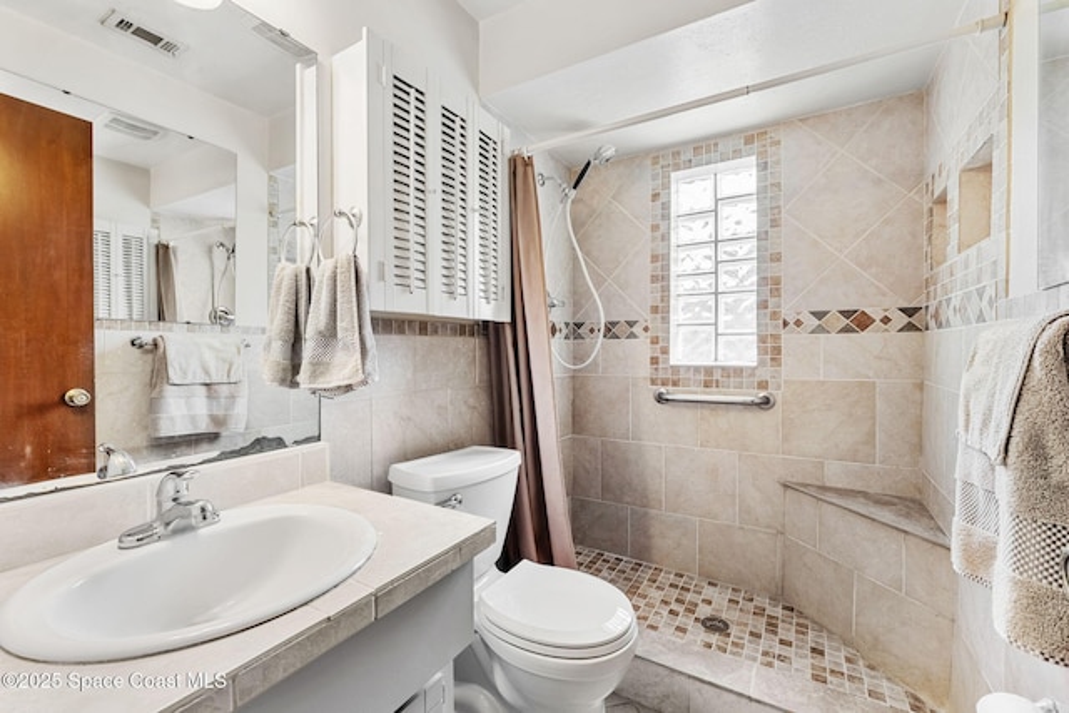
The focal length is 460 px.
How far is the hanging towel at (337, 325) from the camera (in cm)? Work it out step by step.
Opposite edges: (354, 254), (333, 397)
True size: about 35.3 cm
Apparent size = sqrt((354 - 333)^2 + (397 - 254)^2) = 145 px
Distance = focal length * true size / apparent size = 460 * 35.3 / 145 = 112.0 cm
